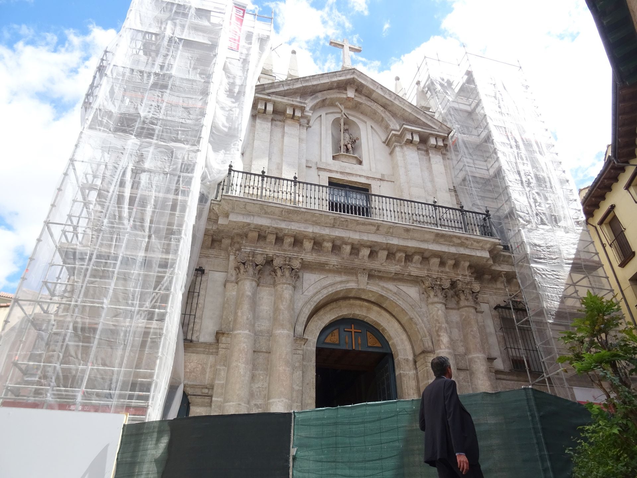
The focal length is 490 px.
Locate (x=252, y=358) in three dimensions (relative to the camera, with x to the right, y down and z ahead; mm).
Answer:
(-1333, 2433, 9914)

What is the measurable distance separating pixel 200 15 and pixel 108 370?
10825 mm

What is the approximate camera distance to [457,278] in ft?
39.6

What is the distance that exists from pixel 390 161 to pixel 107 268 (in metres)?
9.74

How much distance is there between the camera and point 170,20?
43.1 feet

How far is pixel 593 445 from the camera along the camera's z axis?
5.33 metres

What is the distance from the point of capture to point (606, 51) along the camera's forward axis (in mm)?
7273

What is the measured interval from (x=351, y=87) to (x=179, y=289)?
33.7 feet

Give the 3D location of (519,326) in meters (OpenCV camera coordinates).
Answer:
(5.09, 2.21, 12.36)

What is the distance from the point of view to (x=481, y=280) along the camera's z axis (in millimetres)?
12875

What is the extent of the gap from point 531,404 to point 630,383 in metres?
2.94

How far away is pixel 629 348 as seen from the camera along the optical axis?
268 inches

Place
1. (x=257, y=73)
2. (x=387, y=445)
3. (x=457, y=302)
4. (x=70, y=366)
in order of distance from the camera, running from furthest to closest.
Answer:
1. (x=257, y=73)
2. (x=457, y=302)
3. (x=70, y=366)
4. (x=387, y=445)

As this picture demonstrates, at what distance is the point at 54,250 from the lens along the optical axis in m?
8.23

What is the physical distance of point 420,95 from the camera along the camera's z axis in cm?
1927

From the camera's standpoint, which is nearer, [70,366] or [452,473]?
[452,473]

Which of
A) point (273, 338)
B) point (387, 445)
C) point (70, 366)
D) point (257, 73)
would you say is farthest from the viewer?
point (257, 73)

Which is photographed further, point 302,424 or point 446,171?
point 446,171

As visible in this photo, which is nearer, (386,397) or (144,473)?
(144,473)

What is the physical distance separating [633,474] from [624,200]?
37.5ft

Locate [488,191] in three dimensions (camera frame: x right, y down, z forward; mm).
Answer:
(5249, -1459, 15047)

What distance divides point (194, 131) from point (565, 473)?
368 inches

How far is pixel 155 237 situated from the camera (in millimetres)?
9125
